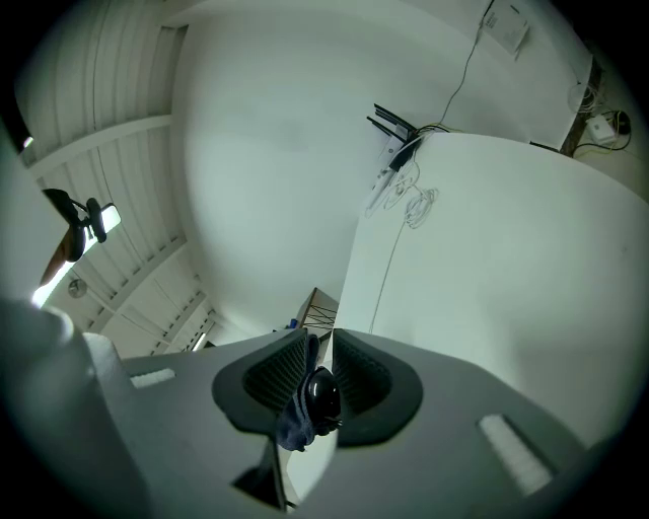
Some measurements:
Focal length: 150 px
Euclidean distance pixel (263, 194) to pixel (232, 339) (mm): 4454
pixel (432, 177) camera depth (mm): 302
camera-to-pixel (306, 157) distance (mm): 847
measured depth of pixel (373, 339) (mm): 83
